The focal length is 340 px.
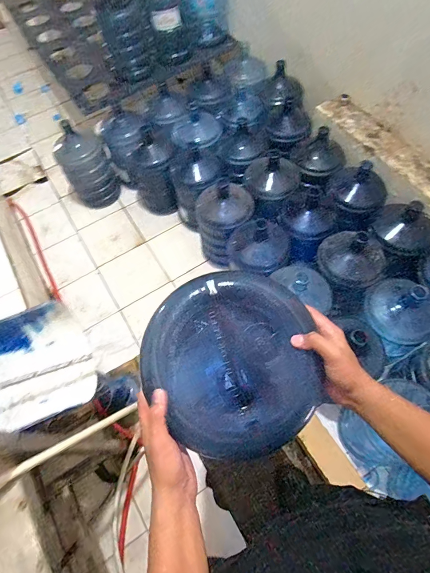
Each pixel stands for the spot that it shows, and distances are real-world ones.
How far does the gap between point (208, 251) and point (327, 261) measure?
0.586 meters

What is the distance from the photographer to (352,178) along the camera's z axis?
1.495m

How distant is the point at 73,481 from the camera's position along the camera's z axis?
1.223 metres

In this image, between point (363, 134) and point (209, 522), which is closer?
point (209, 522)

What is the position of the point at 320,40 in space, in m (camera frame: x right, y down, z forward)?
(0.509, -1.190, 1.643)

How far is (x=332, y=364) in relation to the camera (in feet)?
1.434

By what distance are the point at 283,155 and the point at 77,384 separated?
4.167 ft

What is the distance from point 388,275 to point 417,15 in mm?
909

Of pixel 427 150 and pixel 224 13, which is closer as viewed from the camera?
pixel 427 150

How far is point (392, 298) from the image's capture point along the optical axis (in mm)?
1294

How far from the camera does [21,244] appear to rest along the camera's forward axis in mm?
1878

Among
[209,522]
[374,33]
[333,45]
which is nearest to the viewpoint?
[209,522]

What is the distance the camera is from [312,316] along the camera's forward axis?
50.0cm

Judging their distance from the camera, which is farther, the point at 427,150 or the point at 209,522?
the point at 427,150

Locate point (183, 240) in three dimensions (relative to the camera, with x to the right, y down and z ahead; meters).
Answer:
(-0.168, -0.244, 1.820)

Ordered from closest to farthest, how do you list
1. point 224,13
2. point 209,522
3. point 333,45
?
point 209,522 < point 333,45 < point 224,13

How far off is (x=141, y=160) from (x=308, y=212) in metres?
0.914

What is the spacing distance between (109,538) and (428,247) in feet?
5.367

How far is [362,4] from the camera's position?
4.515 feet

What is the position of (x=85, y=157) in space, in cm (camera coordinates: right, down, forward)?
(-71.2, -71.0, 186.1)

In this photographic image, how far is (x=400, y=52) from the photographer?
132.2cm

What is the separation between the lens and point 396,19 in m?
1.278

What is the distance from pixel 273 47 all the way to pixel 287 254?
1.244 metres
